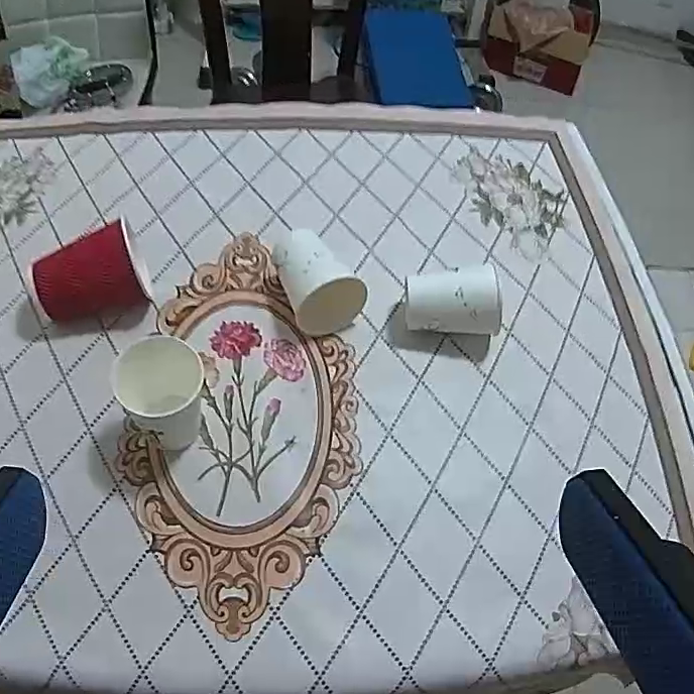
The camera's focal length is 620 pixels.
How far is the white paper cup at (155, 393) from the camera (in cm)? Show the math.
Real size ≈ 7.2 cm
Opposite edges: (113, 393), (202, 393)
Apparent size = 202 - 113 = 89 px
Distance = focal length × real size / apparent size = 620 × 7.2 / 89 = 50.2 cm
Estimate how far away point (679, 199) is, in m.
1.852
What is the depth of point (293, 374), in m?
0.582
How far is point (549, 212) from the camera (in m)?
0.727
